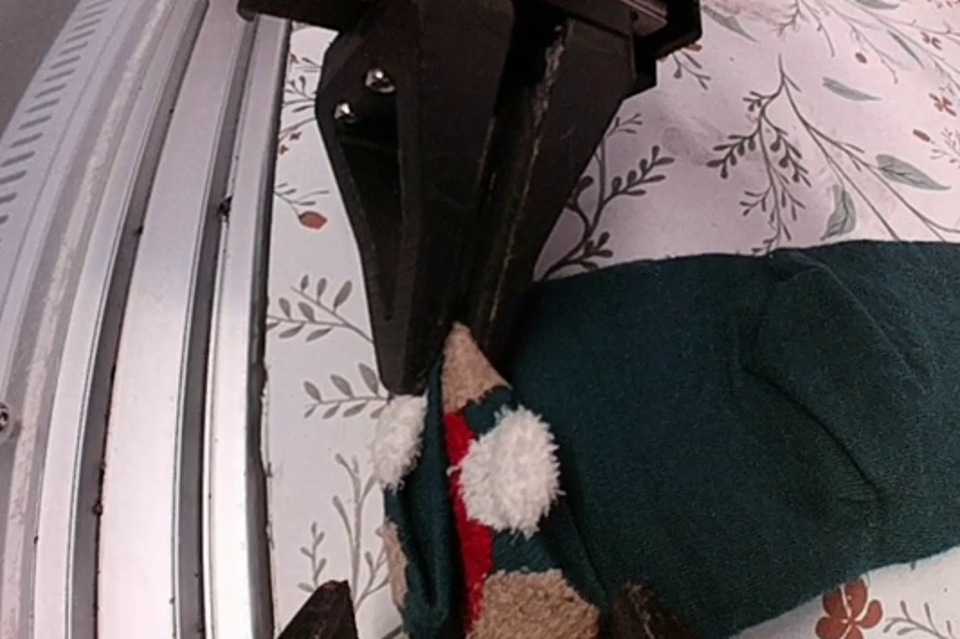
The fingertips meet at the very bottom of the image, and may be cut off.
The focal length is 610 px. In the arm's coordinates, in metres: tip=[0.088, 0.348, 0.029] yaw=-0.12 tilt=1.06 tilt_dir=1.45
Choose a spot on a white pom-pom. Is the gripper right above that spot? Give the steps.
White pom-pom: pixel (510, 472)
Where the gripper would land: (483, 607)
Offset right in the image: about 0.006 m
Offset up in the image: about 0.020 m
Image right, in the arm's axes = (cos(yaw), sin(yaw)) = (cos(-0.12), sin(-0.12)) = (0.993, -0.120)
Image up, in the arm's axes = (-sin(yaw), cos(yaw)) = (0.120, 0.993)
Move = offset right * image right + offset up * image up = 0.006 * (0.993, -0.120) + 0.020 * (0.120, 0.993) = (0.008, 0.019) m
New position = tip + move = (0.088, 0.348) + (0.008, 0.019) = (0.096, 0.367) m
Length of the move = sqrt(0.008^2 + 0.019^2) = 0.021 m
Lined up (within 0.02 m)? 0.021 >= 0.02, so no
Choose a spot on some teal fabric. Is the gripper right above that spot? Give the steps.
Teal fabric: pixel (786, 423)
Where the gripper would land: (483, 607)
Offset right in the image: about 0.065 m
Offset up in the image: about 0.032 m
Image right, in the arm's axes = (cos(yaw), sin(yaw)) = (cos(-0.12), sin(-0.12)) = (0.993, -0.120)
Image up, in the arm's axes = (-sin(yaw), cos(yaw)) = (0.120, 0.993)
Move = offset right * image right + offset up * image up = 0.065 * (0.993, -0.120) + 0.032 * (0.120, 0.993) = (0.068, 0.024) m
New position = tip + move = (0.088, 0.348) + (0.068, 0.024) = (0.156, 0.372) m
Length of the move = sqrt(0.068^2 + 0.024^2) = 0.072 m
Lined up (within 0.02 m)? 0.072 >= 0.02, so no
